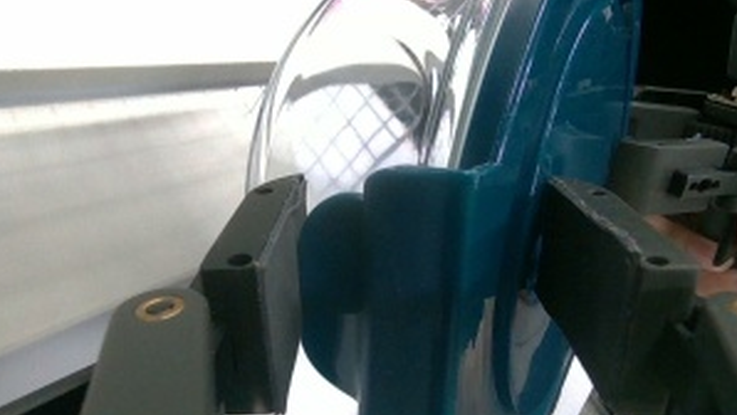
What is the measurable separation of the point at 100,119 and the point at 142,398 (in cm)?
37.7

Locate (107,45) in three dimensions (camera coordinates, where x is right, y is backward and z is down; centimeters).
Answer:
(-21.4, -45.6, -13.3)

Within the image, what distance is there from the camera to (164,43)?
49.9cm

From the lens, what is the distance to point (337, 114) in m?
0.140

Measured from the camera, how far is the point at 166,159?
0.404 meters

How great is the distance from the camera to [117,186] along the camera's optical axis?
364 millimetres

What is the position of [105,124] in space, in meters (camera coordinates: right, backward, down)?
(-0.185, -0.389, -0.058)

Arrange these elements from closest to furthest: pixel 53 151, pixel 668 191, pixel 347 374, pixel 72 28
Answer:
pixel 347 374 → pixel 668 191 → pixel 53 151 → pixel 72 28

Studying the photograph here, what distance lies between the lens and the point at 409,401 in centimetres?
10.2

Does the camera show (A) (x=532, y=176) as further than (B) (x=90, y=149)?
No

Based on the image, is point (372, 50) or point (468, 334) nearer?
point (468, 334)

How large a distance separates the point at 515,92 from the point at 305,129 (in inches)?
2.68

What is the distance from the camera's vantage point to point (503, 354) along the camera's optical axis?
0.118 metres

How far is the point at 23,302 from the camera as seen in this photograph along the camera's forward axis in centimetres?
28.8

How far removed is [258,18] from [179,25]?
4.66 inches

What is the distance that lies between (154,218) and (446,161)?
310 millimetres

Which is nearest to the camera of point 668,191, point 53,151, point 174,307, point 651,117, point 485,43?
point 174,307

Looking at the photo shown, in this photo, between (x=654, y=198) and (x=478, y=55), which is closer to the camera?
(x=478, y=55)

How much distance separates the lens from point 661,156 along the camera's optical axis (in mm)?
163

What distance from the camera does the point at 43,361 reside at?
0.289 m

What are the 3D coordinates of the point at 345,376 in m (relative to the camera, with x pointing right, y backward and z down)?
(-0.005, -0.121, 0.039)

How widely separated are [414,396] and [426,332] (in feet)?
0.046

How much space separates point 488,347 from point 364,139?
0.056 meters
